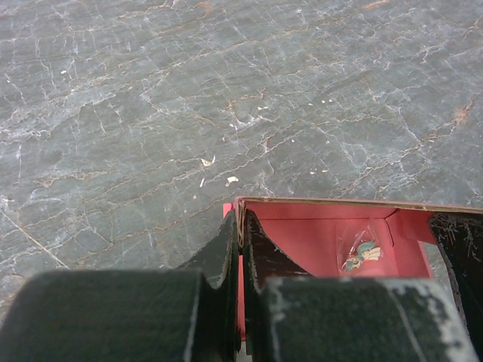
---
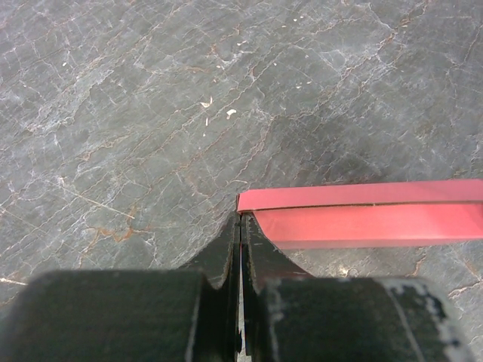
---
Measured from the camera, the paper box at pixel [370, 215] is 6 in away.
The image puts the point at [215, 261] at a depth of 3 in.
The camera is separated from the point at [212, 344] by 2 in.
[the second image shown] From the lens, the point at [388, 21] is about 11 in away.
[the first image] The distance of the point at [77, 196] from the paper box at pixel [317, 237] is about 7 in.
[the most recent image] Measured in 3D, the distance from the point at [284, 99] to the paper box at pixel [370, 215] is 6 in.
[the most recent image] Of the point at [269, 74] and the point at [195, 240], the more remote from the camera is the point at [269, 74].
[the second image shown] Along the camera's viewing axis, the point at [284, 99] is 10 in out.
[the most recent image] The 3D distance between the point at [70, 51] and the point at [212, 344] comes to 14 in.
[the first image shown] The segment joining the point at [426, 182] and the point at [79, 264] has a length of 11 in.
